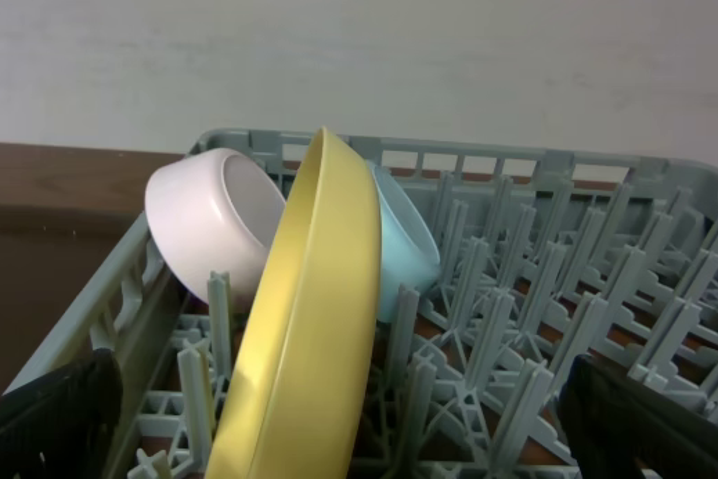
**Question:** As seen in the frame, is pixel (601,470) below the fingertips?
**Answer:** yes

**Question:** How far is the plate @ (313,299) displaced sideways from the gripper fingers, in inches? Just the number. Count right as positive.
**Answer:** -0.2

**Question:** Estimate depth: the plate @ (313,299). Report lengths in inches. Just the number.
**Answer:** 3.6

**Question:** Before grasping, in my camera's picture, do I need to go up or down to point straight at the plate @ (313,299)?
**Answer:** up

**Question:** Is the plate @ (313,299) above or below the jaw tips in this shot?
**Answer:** above

